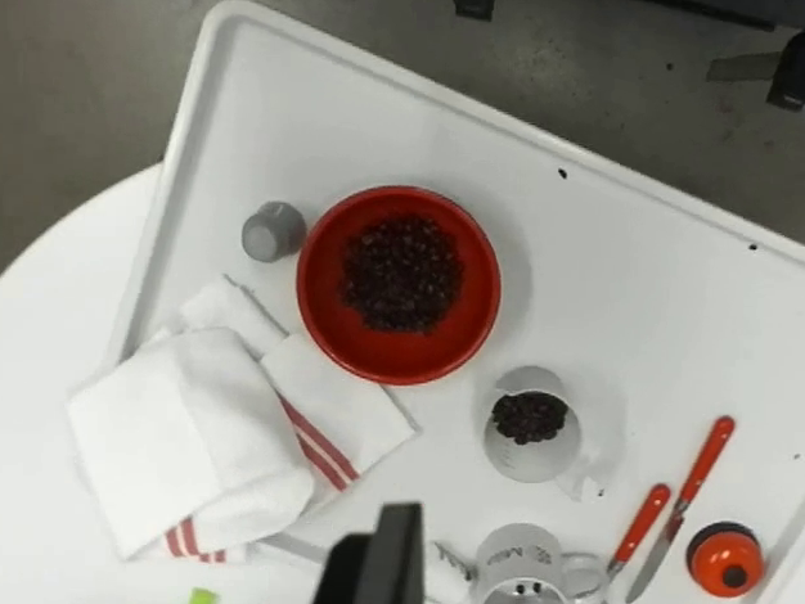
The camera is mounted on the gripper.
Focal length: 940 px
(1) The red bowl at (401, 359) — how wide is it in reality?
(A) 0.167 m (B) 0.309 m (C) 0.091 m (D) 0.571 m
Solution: A
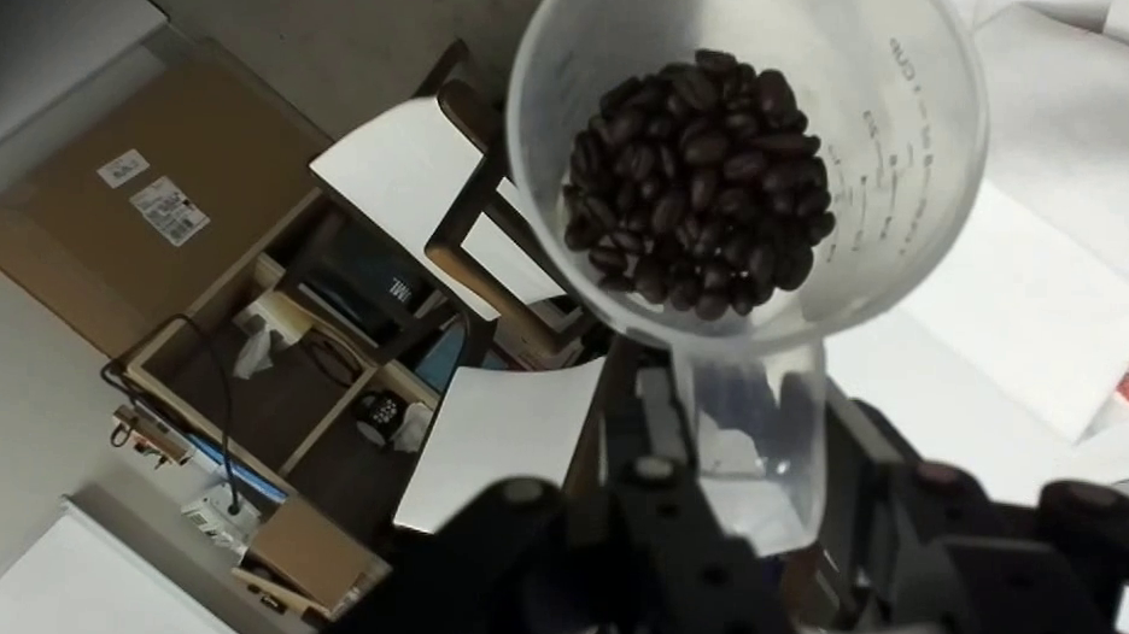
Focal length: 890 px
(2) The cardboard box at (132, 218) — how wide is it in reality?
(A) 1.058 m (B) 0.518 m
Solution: B
